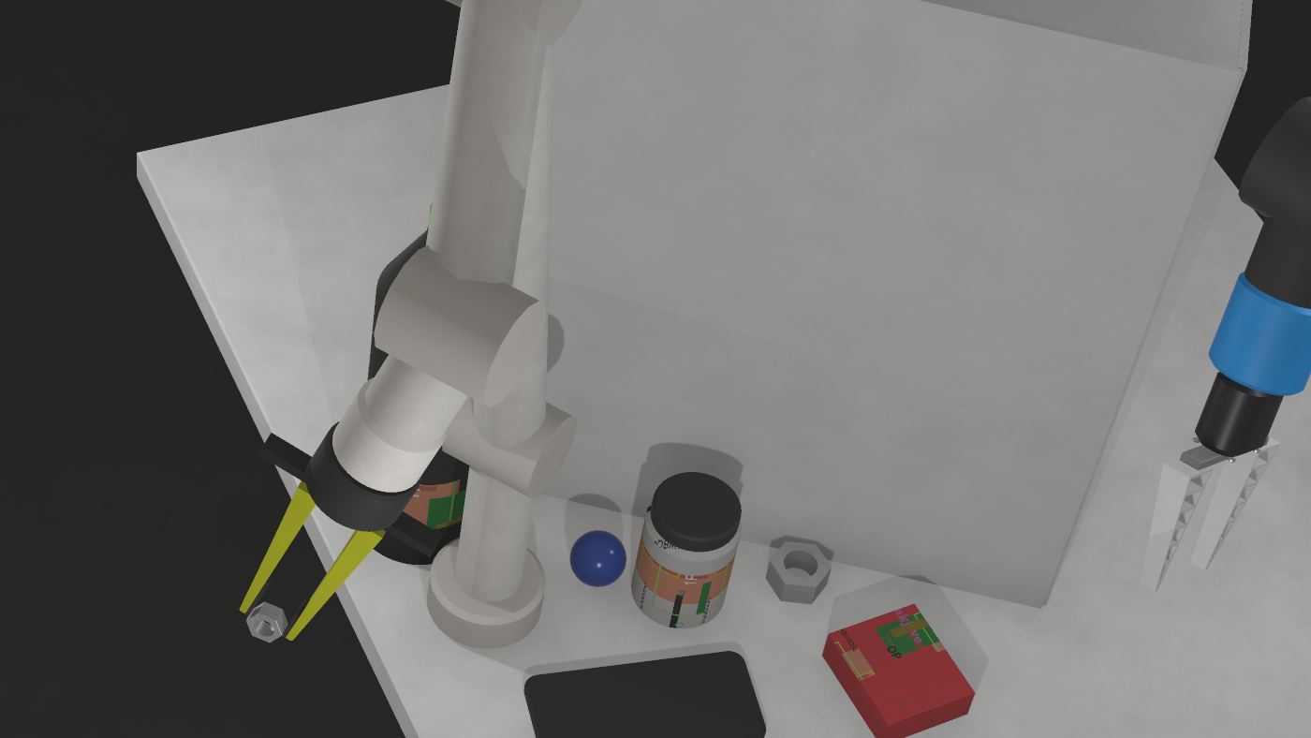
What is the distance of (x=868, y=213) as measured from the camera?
1956 millimetres

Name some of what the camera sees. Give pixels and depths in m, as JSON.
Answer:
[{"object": "nut", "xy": [802, 561], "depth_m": 2.196}, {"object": "box", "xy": [898, 673], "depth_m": 2.118}]

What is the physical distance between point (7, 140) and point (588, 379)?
1484mm

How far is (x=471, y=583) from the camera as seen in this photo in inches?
82.37

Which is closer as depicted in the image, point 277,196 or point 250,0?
point 277,196

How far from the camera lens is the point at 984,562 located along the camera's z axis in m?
2.182

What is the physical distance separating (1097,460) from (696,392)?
277mm

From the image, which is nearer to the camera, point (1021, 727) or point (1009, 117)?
point (1009, 117)

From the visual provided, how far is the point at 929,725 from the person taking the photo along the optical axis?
6.955 ft

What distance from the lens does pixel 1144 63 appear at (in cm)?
182.7

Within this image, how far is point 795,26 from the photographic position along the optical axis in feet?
6.087

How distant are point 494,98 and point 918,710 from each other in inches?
27.24

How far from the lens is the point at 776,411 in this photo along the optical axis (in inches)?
82.96

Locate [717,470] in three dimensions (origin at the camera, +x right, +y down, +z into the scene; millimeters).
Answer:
(44, 71, 2163)

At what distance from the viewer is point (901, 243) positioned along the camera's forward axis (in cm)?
197.1

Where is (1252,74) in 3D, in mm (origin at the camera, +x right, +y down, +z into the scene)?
(731, -361, 3770)

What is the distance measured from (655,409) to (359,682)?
3.130ft

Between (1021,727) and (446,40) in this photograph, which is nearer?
(1021,727)
